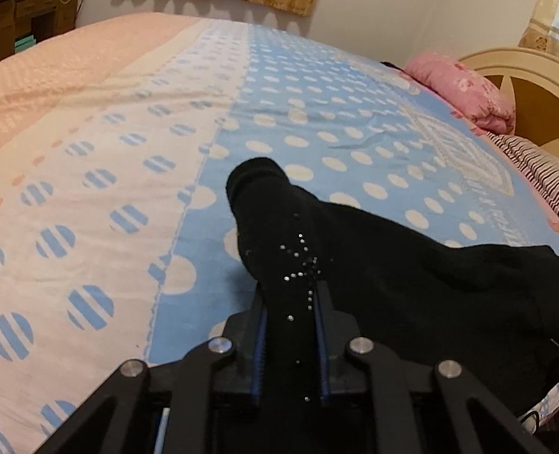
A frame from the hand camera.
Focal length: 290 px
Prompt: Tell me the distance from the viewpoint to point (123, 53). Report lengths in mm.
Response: It's about 454 mm away.

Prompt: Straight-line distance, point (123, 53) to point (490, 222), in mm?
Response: Just about 738 mm.

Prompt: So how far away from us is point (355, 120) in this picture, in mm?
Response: The depth is 459 mm.

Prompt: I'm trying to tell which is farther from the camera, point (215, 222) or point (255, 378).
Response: It would be point (215, 222).

